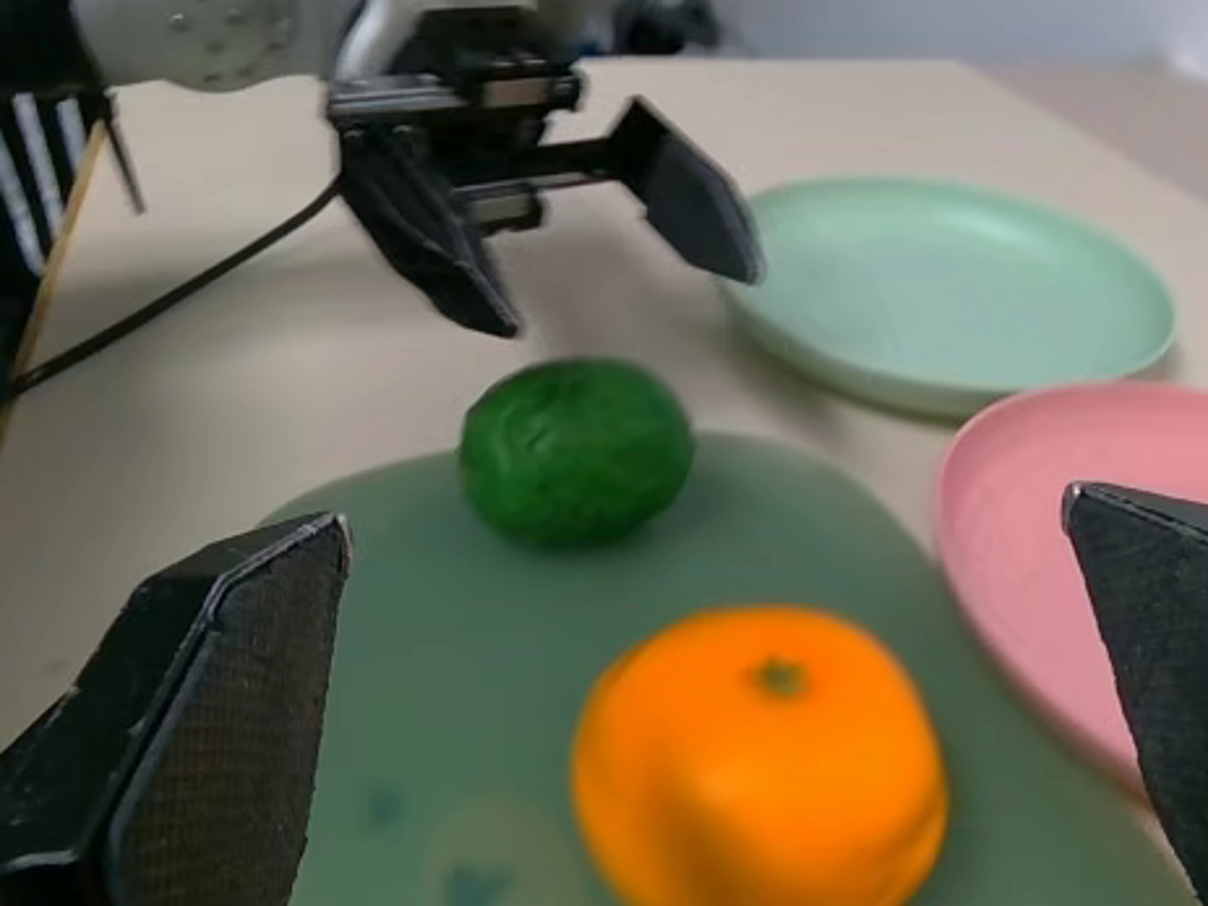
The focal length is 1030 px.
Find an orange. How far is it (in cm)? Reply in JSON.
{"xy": [757, 750], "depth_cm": 18.9}
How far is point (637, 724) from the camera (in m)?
0.20
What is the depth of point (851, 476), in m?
0.34
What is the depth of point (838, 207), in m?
0.51
